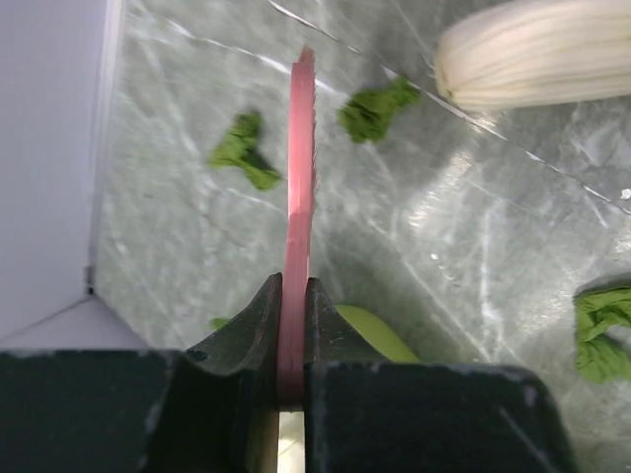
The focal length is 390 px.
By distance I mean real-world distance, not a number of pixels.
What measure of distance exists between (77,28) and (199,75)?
150 mm

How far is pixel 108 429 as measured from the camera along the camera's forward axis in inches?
1.23

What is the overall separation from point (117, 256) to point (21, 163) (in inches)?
6.69

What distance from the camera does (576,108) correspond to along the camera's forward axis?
232 millimetres

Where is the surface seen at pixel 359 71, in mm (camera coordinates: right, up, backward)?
(33, 124, -291)

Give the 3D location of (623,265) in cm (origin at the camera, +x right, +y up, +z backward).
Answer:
(19.7, -1.9, -24.6)

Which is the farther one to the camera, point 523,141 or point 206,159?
point 206,159

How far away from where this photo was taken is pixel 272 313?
0.10 meters

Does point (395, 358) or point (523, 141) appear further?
point (395, 358)

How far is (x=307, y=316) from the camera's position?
0.10 meters

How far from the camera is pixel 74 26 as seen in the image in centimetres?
39.3

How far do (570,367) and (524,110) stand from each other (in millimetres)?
189

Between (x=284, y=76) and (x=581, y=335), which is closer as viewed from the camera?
(x=581, y=335)

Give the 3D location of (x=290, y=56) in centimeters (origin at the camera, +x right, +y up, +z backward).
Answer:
(-2.0, 14.6, -31.5)

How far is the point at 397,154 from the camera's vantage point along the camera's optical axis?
0.975ft

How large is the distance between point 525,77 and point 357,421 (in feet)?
0.75

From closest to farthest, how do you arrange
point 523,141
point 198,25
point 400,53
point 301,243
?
1. point 301,243
2. point 523,141
3. point 400,53
4. point 198,25

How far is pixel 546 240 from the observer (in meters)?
0.26

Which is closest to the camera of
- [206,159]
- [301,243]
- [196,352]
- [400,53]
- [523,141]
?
[196,352]

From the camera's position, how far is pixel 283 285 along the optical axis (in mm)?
120

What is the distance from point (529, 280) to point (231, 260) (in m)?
0.29

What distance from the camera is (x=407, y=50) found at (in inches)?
10.58

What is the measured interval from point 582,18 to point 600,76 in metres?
0.03
